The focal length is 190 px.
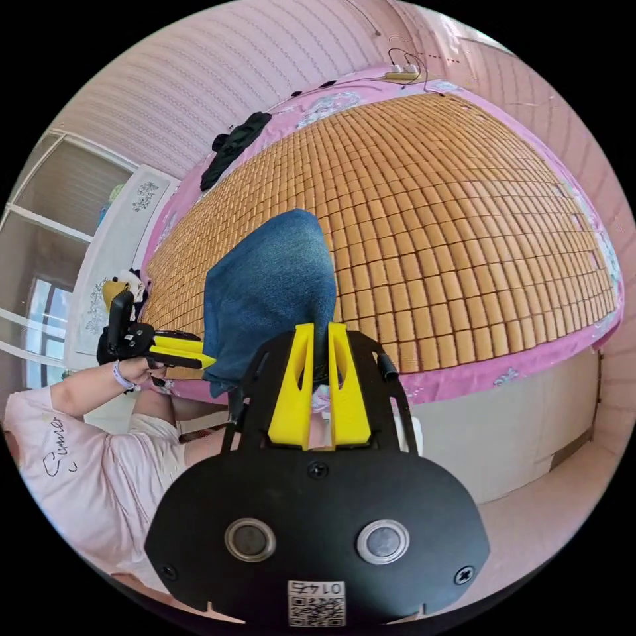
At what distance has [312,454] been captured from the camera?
0.048 meters

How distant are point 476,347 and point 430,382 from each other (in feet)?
0.251

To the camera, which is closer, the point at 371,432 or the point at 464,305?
the point at 371,432

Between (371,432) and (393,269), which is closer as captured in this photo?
(371,432)

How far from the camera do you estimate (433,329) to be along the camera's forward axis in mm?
215

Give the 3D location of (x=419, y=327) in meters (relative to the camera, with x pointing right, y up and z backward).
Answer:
(0.132, -0.004, -0.224)

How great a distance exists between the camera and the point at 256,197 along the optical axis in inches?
17.87

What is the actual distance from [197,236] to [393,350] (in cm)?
79.3

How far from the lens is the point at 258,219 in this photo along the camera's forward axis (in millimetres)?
419

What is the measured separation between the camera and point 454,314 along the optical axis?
0.204m

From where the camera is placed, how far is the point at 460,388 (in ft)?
0.684

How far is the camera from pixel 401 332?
0.233 metres

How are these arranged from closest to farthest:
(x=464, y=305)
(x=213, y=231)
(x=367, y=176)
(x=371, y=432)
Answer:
(x=371, y=432) < (x=464, y=305) < (x=367, y=176) < (x=213, y=231)

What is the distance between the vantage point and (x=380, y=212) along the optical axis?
274 millimetres

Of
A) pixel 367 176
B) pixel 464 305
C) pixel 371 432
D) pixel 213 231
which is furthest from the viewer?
pixel 213 231

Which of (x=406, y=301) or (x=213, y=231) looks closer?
(x=406, y=301)

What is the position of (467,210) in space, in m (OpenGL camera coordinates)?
(0.237, 0.183, -0.206)

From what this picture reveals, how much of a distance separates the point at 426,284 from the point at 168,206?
2.237m

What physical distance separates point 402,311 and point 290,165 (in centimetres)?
52.0

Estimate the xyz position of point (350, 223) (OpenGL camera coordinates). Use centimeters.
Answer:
(5.6, 17.7, -29.6)

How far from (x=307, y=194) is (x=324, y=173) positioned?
0.235 feet

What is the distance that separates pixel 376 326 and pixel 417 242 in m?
0.142

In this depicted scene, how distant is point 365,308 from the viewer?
262 millimetres
